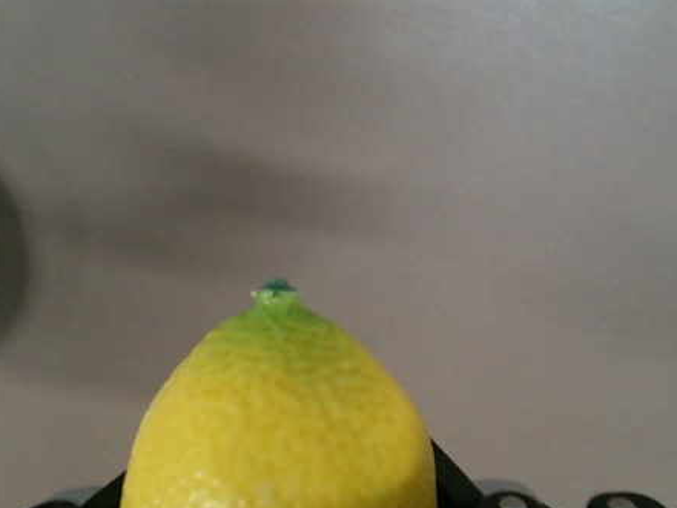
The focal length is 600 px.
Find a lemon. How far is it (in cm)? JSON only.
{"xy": [283, 467], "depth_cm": 9.1}
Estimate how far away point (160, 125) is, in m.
0.331
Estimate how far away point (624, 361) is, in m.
0.365
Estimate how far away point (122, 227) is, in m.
0.355
